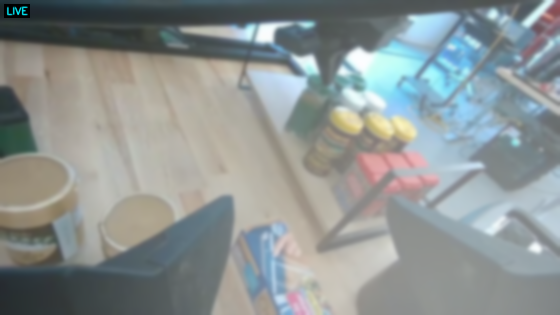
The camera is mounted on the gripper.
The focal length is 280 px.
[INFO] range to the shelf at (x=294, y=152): 0.48 m
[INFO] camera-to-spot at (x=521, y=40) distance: 2.75 m
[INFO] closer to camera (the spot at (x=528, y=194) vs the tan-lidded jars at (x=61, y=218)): the tan-lidded jars at (x=61, y=218)
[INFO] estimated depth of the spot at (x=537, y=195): 2.71 m
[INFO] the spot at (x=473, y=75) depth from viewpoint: 2.95 m
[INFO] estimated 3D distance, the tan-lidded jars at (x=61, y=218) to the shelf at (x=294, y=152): 0.32 m
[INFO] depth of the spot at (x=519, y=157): 2.47 m
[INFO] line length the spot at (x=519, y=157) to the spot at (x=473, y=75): 0.98 m
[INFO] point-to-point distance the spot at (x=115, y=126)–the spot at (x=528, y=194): 3.42 m
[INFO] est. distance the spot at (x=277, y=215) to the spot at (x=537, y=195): 3.35 m
